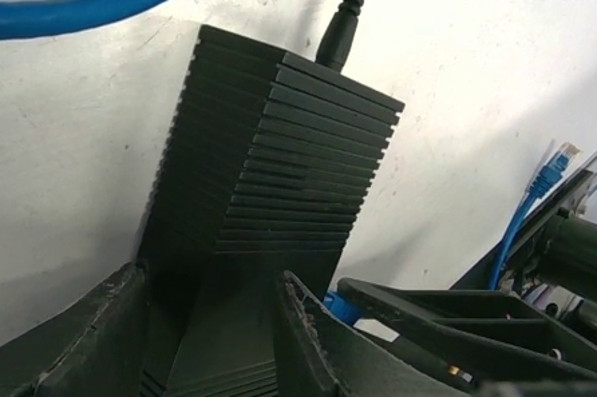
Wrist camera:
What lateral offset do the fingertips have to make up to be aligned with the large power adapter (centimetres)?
1.8cm to the right
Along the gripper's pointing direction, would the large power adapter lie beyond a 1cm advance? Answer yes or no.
yes
